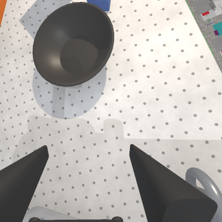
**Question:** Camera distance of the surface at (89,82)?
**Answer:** 20.5 centimeters

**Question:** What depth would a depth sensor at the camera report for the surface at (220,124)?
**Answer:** 17.7 centimeters

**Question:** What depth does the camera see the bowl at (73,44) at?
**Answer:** 21.1 centimeters

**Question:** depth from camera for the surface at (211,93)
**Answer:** 18.2 centimeters

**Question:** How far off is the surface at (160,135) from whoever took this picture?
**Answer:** 18.5 centimeters

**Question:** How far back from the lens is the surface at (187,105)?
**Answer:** 18.4 centimeters

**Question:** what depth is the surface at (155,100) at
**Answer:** 19.0 centimeters

